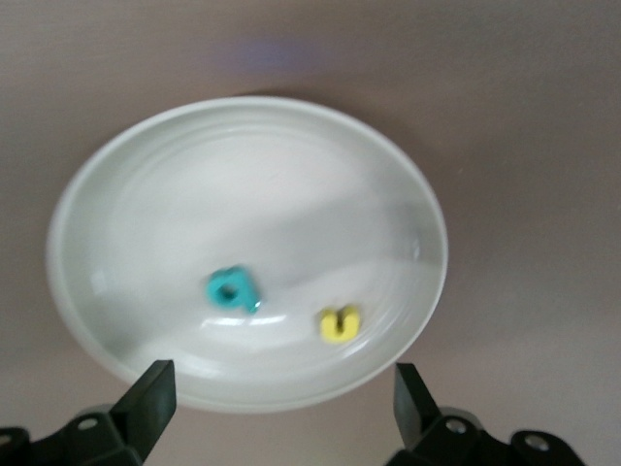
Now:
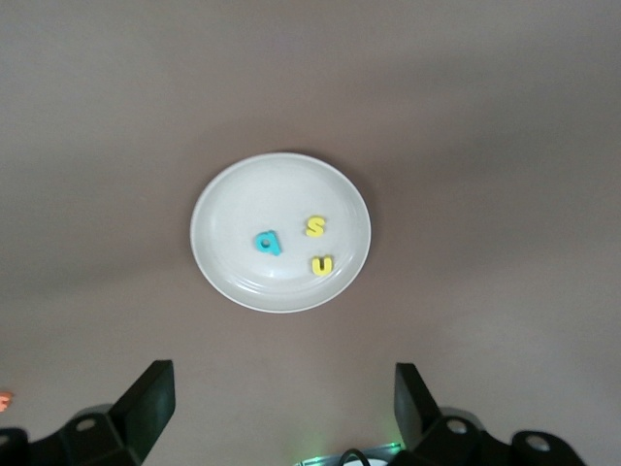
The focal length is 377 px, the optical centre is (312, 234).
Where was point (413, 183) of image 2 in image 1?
[532, 172]
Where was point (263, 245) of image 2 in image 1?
[223, 294]
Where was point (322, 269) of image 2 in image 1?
[340, 331]
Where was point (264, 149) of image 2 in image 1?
[218, 87]
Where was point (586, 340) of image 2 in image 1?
out of view
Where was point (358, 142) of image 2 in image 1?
[434, 76]
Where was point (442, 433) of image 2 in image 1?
on the gripper
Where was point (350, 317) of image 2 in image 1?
[381, 399]
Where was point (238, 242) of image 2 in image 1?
[172, 288]
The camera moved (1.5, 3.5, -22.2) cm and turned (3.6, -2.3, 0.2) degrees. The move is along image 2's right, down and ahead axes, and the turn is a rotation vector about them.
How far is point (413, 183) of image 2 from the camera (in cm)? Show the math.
Match in image 1: (532, 172)
Lens distortion: small
Without the rotation = (532, 172) rotated by (-3.6, 2.3, -0.2) degrees = (551, 194)
Shift in x = 551 - 413 = 138 px
Pixels from centre = 551 - 312 = 239 px
Depth = (focal length × move right - pixels from centre × move ahead) / shift = (377 × 1.5 - 239 × (-22.2)) / 138 = (565.5 - (-5305.8)) / 138 = 5871.3 / 138 = 42.5 cm
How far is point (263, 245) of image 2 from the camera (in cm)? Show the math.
Match in image 1: (223, 294)
Lens distortion: small
Without the rotation = (223, 294) rotated by (-3.6, 2.3, -0.2) degrees = (238, 318)
Shift in y = 318 - 245 = 73 px
Pixels from centre = 318 - 234 = 84 px
Depth = (focal length × move down - pixels from centre × move ahead) / shift = (377 × 3.5 - 84 × (-22.2)) / 73 = (1319.5 - (-1864.8)) / 73 = 3184.3 / 73 = 43.6 cm
